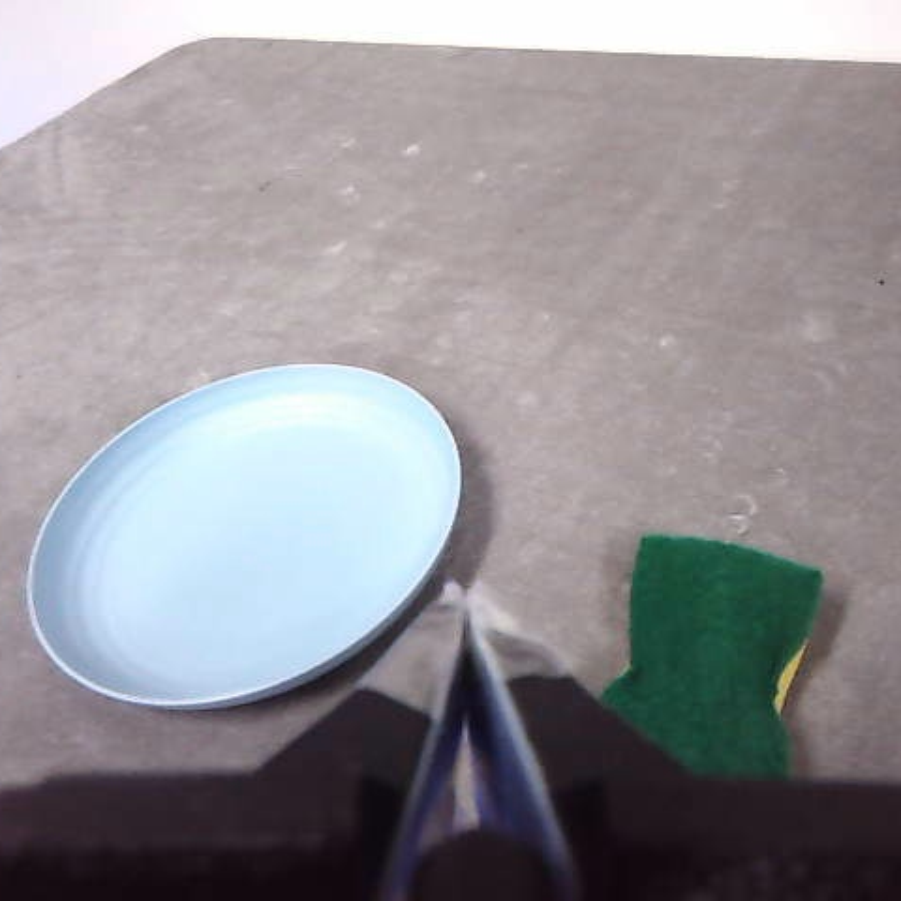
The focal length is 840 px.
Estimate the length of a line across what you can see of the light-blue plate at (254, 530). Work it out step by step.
True size ≈ 19.9 cm
Opposite edges: (40, 640), (451, 434)
Size in pixels = √((451 − 40)² + (640 − 434)²) = 460 px
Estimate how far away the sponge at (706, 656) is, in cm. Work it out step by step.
True size ≈ 5.6 cm
Opposite edges: (631, 643), (792, 672)
Size in pixels = √((792 − 631)² + (672 − 643)²) = 164 px
Depth = focal length × true size / size in pixels = 840 × 5.6 / 164 = 28.7 cm
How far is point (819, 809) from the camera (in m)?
0.056
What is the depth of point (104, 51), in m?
1.022
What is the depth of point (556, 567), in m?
0.372
